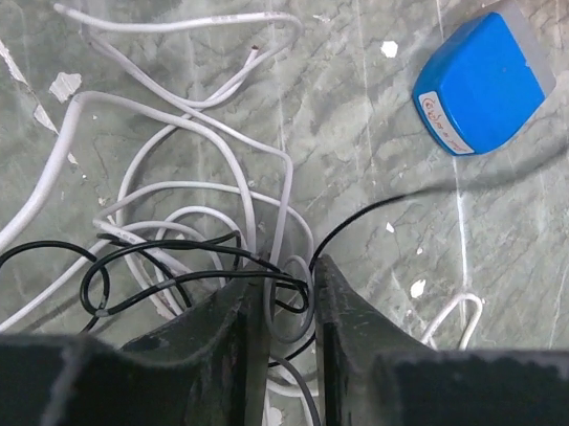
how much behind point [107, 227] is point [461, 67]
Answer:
1.0 in farther.
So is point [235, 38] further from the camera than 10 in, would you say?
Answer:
no
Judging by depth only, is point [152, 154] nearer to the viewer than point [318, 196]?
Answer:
yes
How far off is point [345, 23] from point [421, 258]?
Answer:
The distance is about 3.7 in.
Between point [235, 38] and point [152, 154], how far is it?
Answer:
approx 1.8 in
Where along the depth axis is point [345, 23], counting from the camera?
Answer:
6.4 in or so.
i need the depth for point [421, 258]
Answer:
I'd say 7.1 in.
